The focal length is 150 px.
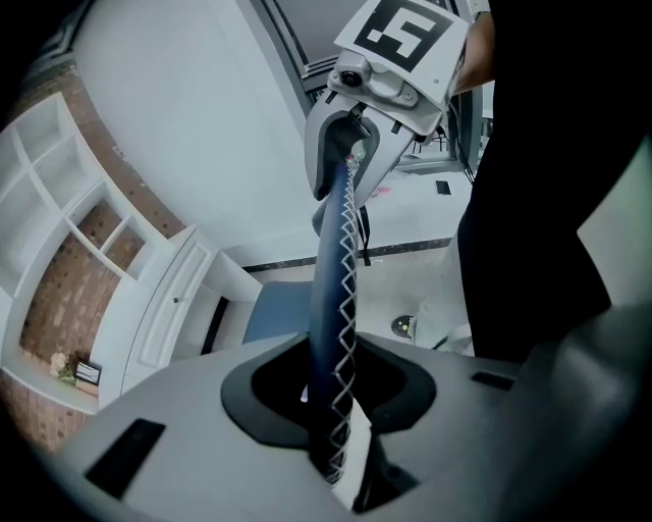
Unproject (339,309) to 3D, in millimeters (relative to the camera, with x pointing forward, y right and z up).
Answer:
(86, 10, -29)

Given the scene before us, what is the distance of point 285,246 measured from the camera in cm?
107.2

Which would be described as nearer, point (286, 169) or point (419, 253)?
point (286, 169)

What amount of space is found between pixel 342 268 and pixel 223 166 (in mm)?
899

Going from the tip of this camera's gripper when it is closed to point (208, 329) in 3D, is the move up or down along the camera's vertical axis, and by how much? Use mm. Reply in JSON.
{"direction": "down", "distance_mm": 536}

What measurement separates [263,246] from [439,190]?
1.20 m

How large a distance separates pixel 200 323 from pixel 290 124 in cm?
145.4

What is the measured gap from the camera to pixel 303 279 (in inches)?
45.67

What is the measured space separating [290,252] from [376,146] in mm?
1041

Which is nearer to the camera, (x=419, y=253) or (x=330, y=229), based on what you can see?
(x=330, y=229)

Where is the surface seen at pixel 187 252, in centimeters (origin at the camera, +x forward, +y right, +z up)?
(50.4, -55.0, 2.9)

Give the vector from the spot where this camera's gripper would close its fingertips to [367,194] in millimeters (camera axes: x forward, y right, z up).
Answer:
(27, 34, 116)

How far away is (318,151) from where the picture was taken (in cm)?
13.5

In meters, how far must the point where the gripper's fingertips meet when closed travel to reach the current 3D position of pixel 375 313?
0.82

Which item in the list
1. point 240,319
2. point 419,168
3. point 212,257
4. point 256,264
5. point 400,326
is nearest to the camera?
point 212,257

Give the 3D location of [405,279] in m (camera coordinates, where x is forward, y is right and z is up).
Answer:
(0.877, 0.513, -0.126)

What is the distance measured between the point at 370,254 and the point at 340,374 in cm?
101.6

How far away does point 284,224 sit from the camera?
36.10 inches

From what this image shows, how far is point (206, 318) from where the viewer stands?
3.442 feet

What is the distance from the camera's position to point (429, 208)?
0.72 m

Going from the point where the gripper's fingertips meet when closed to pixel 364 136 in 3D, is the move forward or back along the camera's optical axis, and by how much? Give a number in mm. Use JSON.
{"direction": "forward", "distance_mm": 38}

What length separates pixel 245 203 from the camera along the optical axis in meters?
0.82

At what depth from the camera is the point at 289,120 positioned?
0.47m

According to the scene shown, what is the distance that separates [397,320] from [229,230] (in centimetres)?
123.5

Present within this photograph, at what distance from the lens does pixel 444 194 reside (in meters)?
0.67

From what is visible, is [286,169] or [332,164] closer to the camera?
[332,164]

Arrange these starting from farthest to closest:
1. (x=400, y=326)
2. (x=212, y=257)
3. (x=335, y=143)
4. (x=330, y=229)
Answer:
1. (x=400, y=326)
2. (x=212, y=257)
3. (x=335, y=143)
4. (x=330, y=229)
